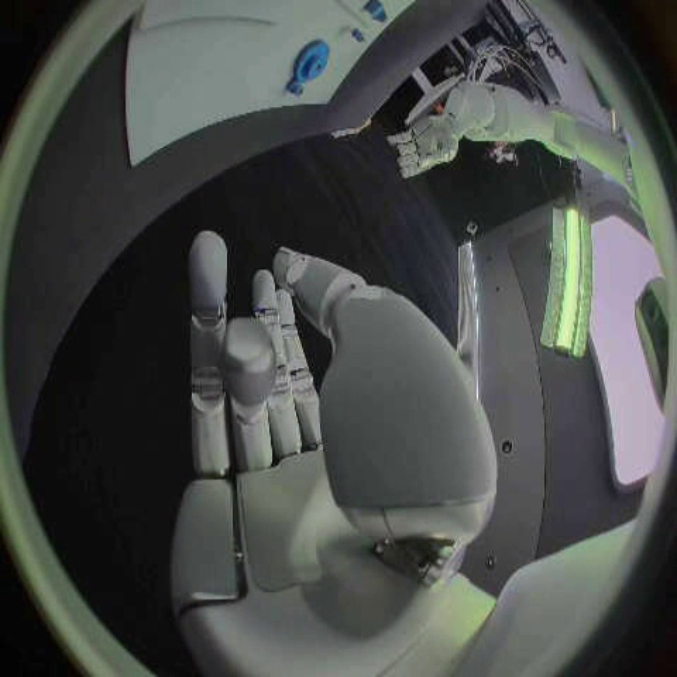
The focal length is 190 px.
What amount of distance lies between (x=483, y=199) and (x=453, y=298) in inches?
52.64

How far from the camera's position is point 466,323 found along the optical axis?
1.830 meters

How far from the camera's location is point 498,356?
1353 millimetres

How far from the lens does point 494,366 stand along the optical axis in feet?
4.452

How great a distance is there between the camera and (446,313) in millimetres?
1745

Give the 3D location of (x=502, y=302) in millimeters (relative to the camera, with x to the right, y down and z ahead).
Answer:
(1740, -282, 1505)

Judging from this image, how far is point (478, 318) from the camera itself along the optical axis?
5.606ft

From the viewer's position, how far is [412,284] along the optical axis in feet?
4.525

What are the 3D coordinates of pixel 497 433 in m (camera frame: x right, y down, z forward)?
(1.277, 0.612, 1.099)

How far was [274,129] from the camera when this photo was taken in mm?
258

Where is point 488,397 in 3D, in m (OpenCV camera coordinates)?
(1.321, 0.416, 1.287)

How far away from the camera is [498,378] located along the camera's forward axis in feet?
4.189

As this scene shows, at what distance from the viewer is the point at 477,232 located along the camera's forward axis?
2.116 m
